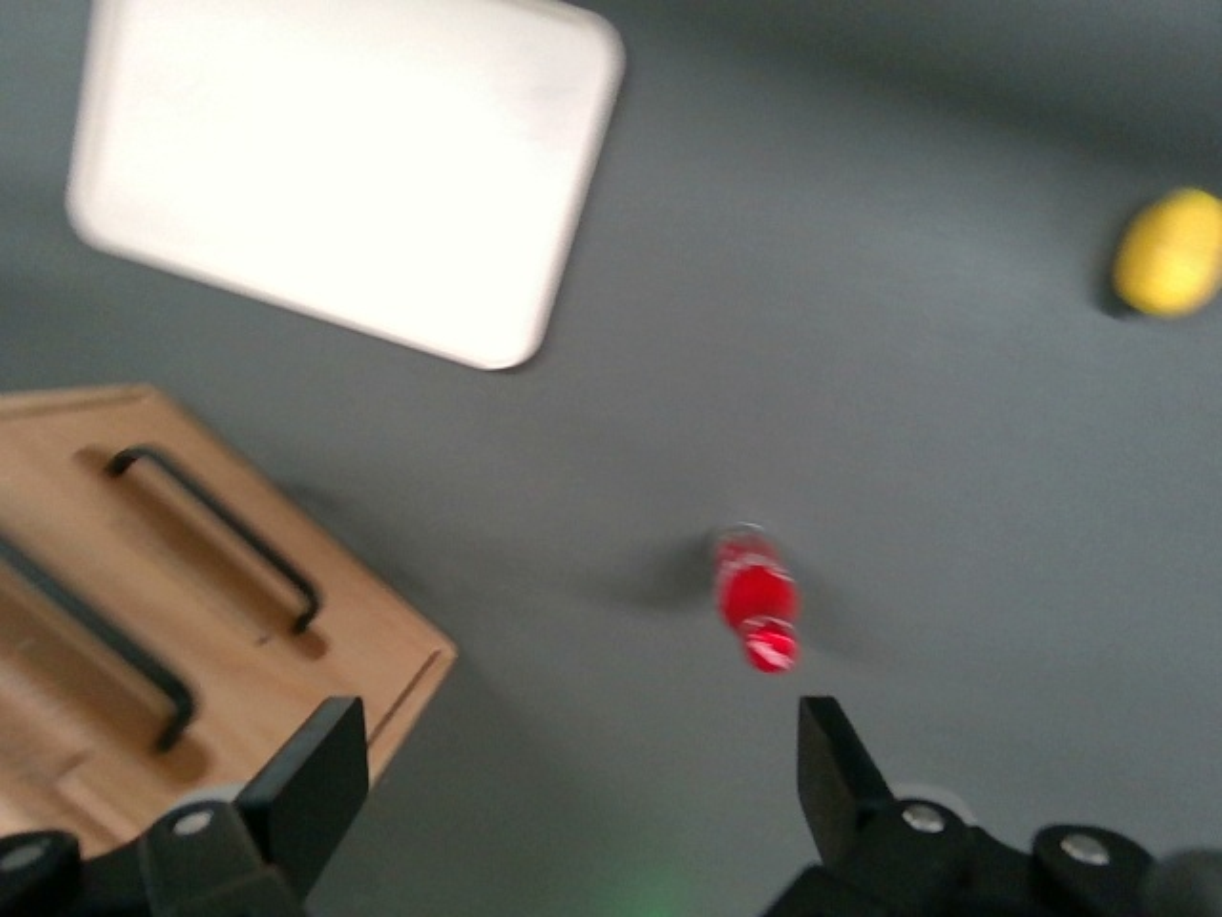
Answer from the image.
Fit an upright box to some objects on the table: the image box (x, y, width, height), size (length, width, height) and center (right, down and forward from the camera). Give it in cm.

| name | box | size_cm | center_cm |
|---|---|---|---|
| red bottle | [714, 523, 86, 151] | [4.6, 4.4, 18.3] | [10.0, 8.6, 52.1] |

